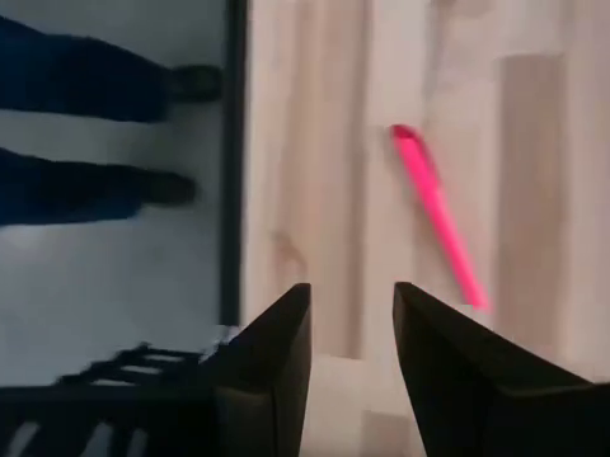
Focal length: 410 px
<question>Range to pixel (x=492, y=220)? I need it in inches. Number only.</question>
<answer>11.0</answer>
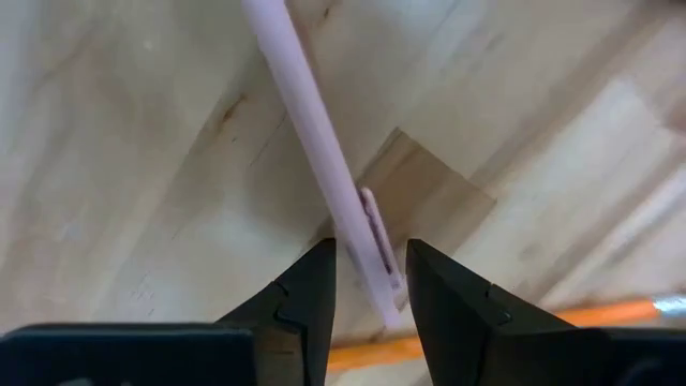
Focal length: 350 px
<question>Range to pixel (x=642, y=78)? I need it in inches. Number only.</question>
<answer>3.8</answer>
